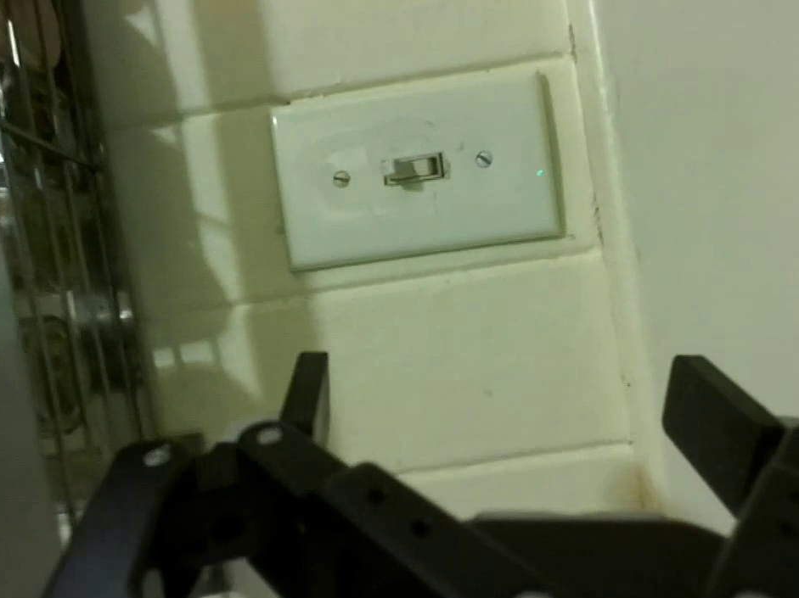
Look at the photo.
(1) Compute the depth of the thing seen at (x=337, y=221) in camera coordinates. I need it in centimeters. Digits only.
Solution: 26.5
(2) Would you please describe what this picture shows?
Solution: A black gripper is in front of a cream-coloured block wall with a white light switch plate, and there is a metal wire rack along the left side.
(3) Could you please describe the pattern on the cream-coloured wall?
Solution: The wall has a pattern of large rectangular blocks separated by straight joint lines.
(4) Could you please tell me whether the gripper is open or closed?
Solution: The gripper is open, with its two black fingers spread apart.
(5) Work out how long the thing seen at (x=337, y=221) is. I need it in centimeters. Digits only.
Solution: 11.9
